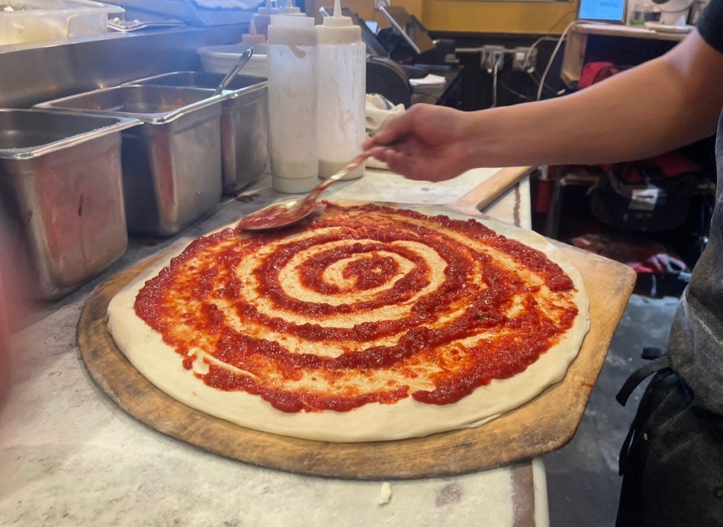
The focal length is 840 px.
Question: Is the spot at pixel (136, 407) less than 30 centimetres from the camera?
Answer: no

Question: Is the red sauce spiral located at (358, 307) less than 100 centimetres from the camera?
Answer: yes

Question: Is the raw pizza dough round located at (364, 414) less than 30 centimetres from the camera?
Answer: no

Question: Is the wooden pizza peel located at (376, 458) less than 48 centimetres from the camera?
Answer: no

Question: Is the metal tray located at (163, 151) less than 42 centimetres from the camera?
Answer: no

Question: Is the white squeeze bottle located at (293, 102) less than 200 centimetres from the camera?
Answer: yes

